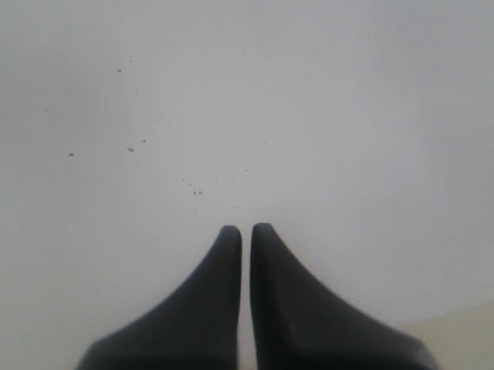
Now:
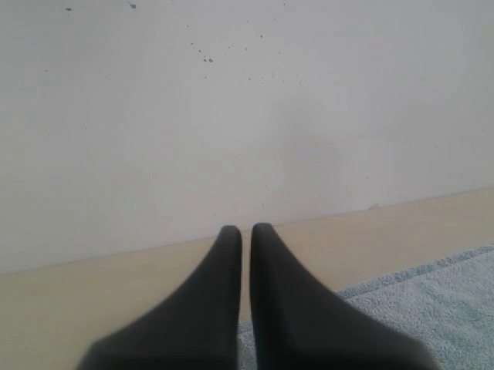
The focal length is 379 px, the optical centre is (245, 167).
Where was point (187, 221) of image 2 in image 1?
hidden
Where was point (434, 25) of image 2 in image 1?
[401, 156]
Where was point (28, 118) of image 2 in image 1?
[22, 256]
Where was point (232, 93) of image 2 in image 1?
[221, 222]
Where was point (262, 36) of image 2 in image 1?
[247, 170]
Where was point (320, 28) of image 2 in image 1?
[299, 161]
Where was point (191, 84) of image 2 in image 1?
[183, 215]
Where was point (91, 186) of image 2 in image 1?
[77, 323]
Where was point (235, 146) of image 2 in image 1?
hidden
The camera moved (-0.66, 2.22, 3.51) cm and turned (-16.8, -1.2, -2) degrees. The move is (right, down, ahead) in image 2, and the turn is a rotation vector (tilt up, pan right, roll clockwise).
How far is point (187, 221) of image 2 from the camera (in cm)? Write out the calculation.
Match in image 1: hidden, so can't triangulate
Depth ≈ 70.7 cm
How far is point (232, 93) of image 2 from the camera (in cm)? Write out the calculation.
Match in image 1: (221, 222)
Lens distortion: small
Without the rotation = (221, 222) rotated by (16.8, 1.2, 2) degrees = (229, 109)
Shift in y = 109 - 93 = 16 px
Pixels from centre = 109 - 167 = -58 px
Depth = (focal length * move down - pixels from centre * move ahead) / shift = (379 * 2.22 - (-58) * 3.51) / 16 = (841.38 - (-203.58)) / 16 = 1044.96 / 16 = 65.3 cm
